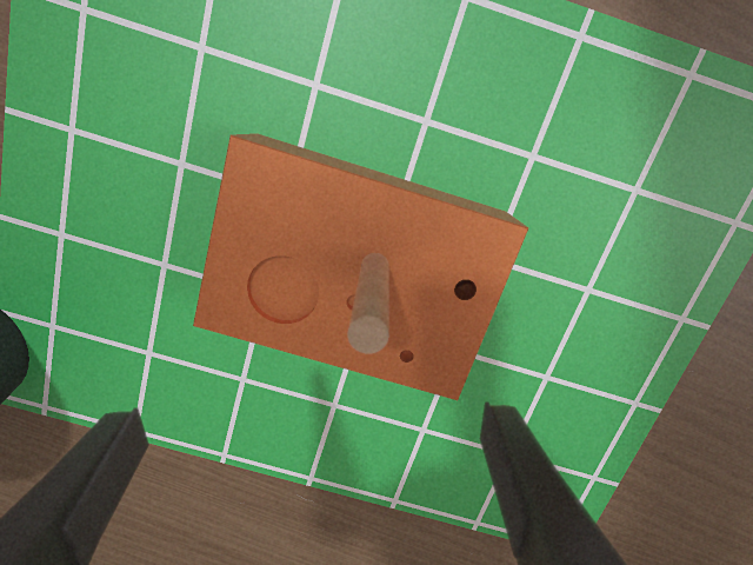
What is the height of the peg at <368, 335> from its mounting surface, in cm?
6.4 centimeters
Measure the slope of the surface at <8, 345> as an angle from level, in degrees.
81°
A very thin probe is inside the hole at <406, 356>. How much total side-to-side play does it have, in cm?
0.6 centimeters
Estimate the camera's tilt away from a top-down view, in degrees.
18°
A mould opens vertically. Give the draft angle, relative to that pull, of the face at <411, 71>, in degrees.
90°
